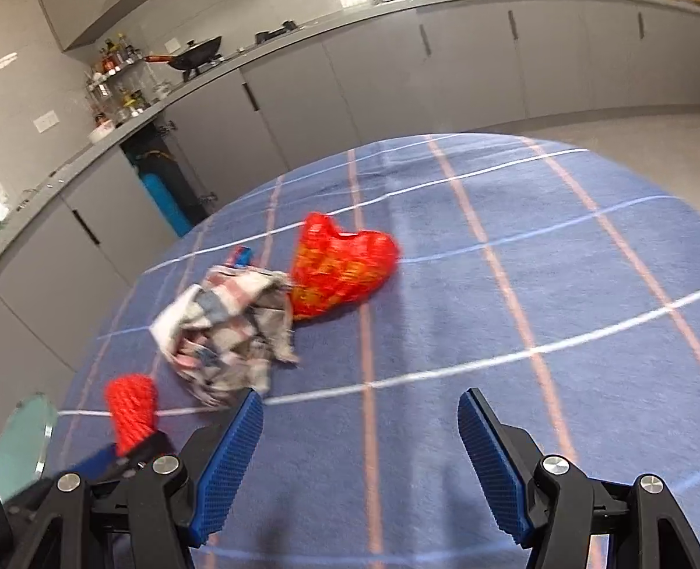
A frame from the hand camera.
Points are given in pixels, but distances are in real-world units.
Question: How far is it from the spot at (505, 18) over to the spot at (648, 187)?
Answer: 1.551 m

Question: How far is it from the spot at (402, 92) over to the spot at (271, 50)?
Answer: 0.619 m

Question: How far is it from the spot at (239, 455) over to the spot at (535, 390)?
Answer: 0.135 m

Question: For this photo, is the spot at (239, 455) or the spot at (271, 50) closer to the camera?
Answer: The spot at (239, 455)

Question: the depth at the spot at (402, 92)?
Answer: 1.470 m

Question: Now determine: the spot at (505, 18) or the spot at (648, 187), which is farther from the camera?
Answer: The spot at (505, 18)

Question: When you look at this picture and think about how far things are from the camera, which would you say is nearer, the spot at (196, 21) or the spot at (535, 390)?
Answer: The spot at (535, 390)

